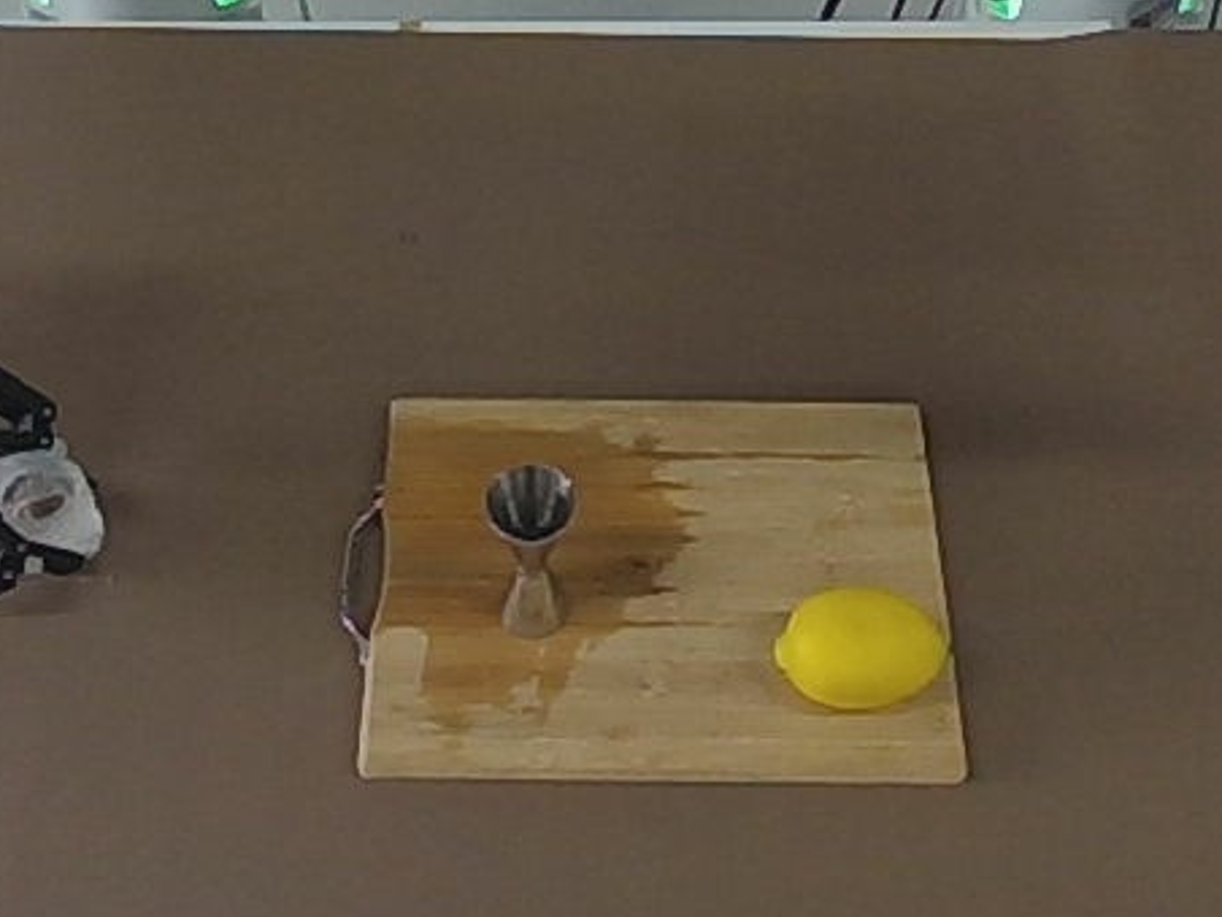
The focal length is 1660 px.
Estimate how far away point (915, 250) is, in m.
1.131
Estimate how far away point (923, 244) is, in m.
1.133
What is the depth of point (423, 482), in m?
0.992
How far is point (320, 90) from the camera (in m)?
1.210
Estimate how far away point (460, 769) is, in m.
0.898
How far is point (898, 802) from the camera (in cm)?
89.8
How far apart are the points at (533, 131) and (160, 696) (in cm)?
47.6
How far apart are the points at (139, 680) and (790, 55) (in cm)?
64.8
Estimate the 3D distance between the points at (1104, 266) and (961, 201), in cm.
10.6
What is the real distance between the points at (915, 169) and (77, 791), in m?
0.682
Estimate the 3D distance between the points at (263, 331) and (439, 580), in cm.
22.6
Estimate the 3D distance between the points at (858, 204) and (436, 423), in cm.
34.3
